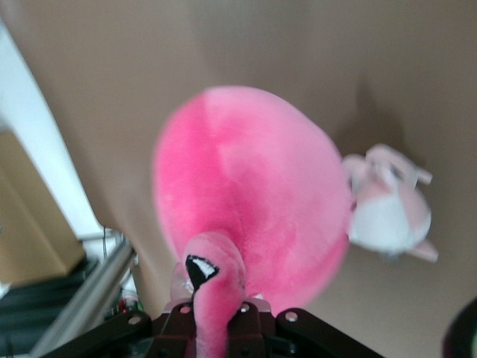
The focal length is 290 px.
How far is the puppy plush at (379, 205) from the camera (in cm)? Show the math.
Actual size ~ 9.2 cm
Endpoints: (354, 207), (426, 202)
Apparent size = sqrt((426 - 354)**2 + (207 - 202)**2) = 72 px
Depth = focal length * actual size / apparent size = 290 * 9.2 / 72 = 37.1 cm
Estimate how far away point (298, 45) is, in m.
0.427
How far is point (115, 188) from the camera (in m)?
0.545
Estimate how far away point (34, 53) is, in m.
0.450
